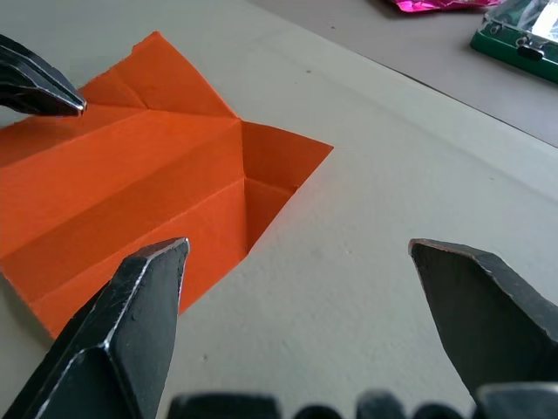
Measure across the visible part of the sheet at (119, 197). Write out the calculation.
True size ≈ 14.3 cm
Edges: (12, 284), (230, 109)
Size in the image = sqrt((230 - 12)^2 + (284 - 109)^2) = 280 px
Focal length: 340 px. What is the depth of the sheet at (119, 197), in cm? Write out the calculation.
Depth = focal length * true size / size in the image = 340 * 14.3 / 280 = 17.4 cm
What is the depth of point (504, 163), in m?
0.202
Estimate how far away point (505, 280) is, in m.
0.069
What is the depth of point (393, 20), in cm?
32.0
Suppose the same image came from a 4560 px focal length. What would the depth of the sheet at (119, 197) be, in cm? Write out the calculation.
Depth = focal length * true size / size in the image = 4560 * 14.3 / 280 = 232.9 cm
